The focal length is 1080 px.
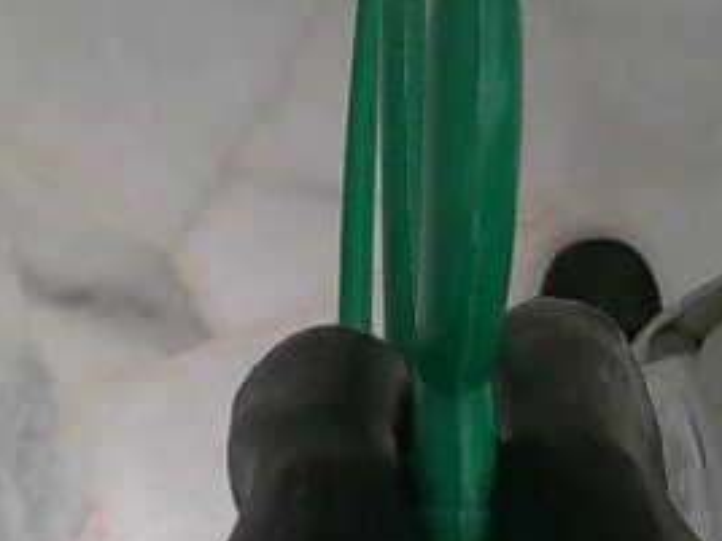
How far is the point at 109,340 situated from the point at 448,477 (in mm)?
595

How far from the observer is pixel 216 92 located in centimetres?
62.9

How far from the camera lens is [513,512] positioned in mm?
70

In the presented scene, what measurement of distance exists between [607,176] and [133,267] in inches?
10.95

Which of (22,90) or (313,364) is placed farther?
(22,90)

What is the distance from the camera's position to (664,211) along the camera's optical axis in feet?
2.000

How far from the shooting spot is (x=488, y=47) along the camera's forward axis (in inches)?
2.68

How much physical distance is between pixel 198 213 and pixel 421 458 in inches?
22.50

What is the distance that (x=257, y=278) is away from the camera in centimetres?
63.6

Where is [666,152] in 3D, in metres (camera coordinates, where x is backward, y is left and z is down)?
(-0.607, -0.170, -0.064)

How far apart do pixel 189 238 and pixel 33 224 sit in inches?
3.73

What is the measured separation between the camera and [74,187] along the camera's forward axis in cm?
64.0

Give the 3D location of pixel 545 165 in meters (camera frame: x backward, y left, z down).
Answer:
(-0.613, -0.104, -0.057)

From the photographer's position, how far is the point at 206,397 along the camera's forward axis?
2.113 feet

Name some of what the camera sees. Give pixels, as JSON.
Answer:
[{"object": "green hanger", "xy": [453, 44]}]

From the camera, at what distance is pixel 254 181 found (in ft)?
2.071

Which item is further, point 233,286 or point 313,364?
point 233,286
